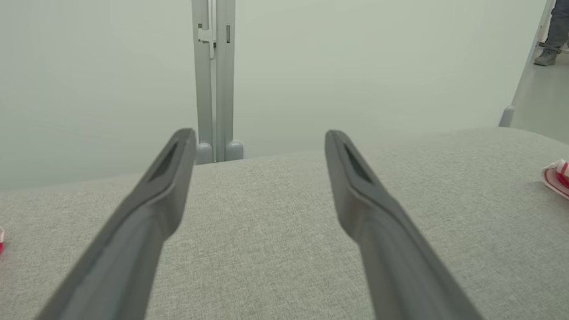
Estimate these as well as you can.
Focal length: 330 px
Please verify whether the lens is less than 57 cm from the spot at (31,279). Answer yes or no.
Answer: Yes.
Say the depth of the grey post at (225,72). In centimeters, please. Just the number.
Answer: 66.2
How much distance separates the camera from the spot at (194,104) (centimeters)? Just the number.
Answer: 67.6
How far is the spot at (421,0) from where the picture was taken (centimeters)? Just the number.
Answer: 76.6
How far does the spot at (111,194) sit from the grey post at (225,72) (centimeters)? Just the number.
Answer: 39.1
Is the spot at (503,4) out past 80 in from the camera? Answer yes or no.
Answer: No.
